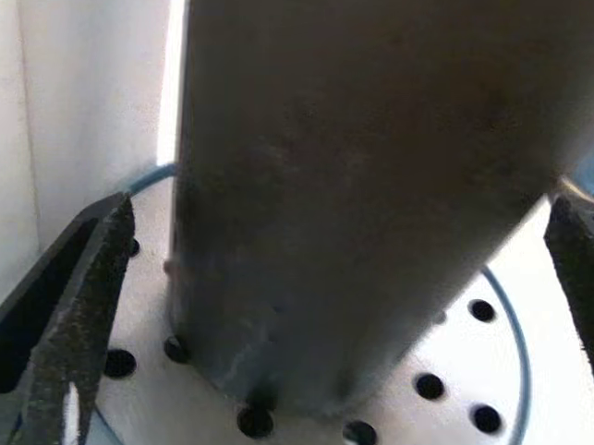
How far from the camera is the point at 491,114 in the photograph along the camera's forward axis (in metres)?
0.075

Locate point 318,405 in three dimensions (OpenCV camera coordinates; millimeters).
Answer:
(5, 40, 132)

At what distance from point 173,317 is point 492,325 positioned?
8.8 cm

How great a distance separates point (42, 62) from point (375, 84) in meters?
0.061

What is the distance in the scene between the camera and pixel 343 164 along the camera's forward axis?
0.271 feet

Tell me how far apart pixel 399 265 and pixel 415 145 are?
2.5 centimetres

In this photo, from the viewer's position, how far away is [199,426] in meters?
0.127

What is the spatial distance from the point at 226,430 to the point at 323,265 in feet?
0.170

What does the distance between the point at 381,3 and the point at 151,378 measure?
0.098m

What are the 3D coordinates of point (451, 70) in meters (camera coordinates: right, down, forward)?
(0.018, -0.018, 0.071)

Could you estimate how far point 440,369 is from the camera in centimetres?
15.3

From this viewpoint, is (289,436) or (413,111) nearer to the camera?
(413,111)

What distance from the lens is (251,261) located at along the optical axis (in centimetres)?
10.2

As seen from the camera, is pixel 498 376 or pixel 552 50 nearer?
pixel 552 50

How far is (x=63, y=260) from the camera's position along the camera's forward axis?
104 mm

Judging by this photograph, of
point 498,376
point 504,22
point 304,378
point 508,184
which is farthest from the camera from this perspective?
point 498,376

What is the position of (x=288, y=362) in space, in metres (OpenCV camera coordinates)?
(-0.002, 0.028, 0.119)

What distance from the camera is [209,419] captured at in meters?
0.129

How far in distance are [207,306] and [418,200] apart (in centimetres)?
5.1

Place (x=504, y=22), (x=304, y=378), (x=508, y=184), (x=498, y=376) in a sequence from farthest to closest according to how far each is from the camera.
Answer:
(x=498, y=376), (x=304, y=378), (x=508, y=184), (x=504, y=22)

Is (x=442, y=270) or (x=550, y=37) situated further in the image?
(x=442, y=270)

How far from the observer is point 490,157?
8.2cm

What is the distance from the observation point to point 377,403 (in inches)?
5.59
